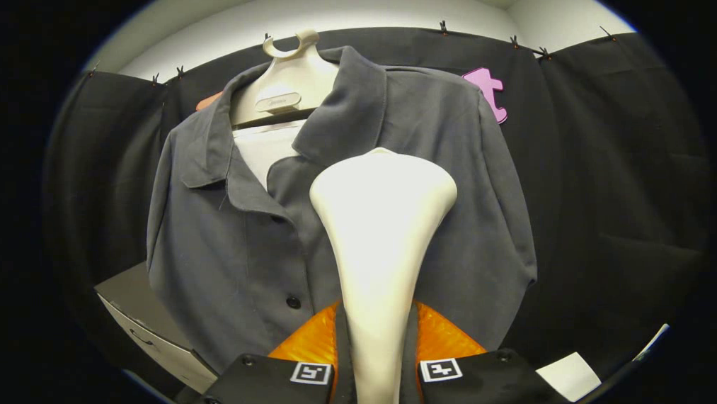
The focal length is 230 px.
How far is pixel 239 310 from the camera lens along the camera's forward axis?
21.0cm

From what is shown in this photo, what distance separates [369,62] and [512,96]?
969 mm

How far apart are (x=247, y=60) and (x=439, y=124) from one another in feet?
3.707

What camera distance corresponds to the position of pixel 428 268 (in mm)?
188

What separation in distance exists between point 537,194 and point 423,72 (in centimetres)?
96.2

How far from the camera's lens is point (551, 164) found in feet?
2.521

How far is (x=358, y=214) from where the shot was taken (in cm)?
13.8

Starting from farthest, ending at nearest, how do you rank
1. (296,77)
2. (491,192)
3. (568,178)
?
(568,178) → (296,77) → (491,192)

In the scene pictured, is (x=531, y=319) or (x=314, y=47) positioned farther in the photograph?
(x=531, y=319)

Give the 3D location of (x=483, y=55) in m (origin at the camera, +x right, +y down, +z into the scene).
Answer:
(0.572, -0.802, 0.728)

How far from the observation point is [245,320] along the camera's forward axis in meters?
0.209

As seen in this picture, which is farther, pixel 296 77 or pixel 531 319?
pixel 531 319

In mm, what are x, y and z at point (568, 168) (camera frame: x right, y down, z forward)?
(982, -185, 710)

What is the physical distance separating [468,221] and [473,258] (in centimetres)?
3.9

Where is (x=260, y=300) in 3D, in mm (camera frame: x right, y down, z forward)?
(-107, 121, 207)

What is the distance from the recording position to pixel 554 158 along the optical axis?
76.1cm

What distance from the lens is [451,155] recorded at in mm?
190

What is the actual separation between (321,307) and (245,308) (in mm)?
97

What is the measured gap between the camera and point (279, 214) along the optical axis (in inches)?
7.36

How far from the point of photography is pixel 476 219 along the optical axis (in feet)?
0.594

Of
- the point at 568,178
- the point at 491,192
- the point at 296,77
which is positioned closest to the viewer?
the point at 491,192

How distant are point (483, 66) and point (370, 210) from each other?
108.9 cm
